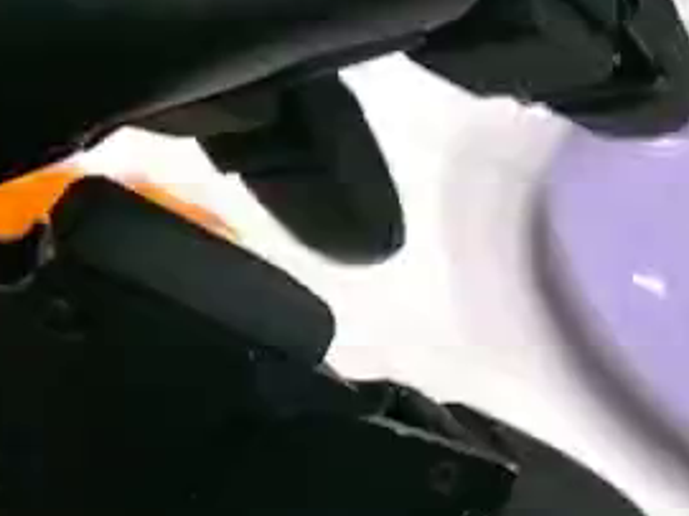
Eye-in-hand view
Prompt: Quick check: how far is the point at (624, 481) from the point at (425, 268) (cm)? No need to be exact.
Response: 10 centimeters.

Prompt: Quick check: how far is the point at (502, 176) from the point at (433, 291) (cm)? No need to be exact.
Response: 8 centimeters.

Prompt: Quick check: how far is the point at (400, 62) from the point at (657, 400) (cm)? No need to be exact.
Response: 18 centimeters.

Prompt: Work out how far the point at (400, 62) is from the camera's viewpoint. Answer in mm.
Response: 417 millimeters.

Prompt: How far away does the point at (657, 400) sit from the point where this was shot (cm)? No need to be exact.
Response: 31 centimeters.

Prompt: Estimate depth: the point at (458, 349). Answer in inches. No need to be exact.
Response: 13 inches.

